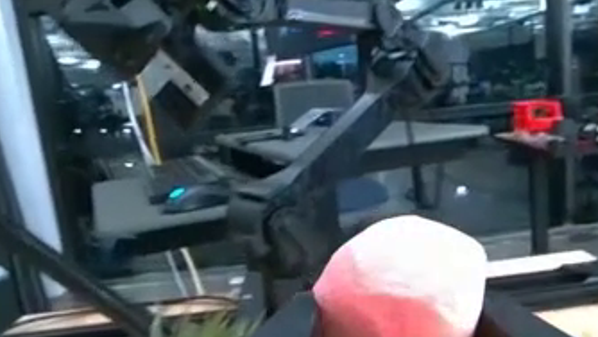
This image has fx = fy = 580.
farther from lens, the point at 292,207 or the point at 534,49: point at 534,49
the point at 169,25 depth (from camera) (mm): 435
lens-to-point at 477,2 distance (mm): 3843
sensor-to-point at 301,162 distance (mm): 636
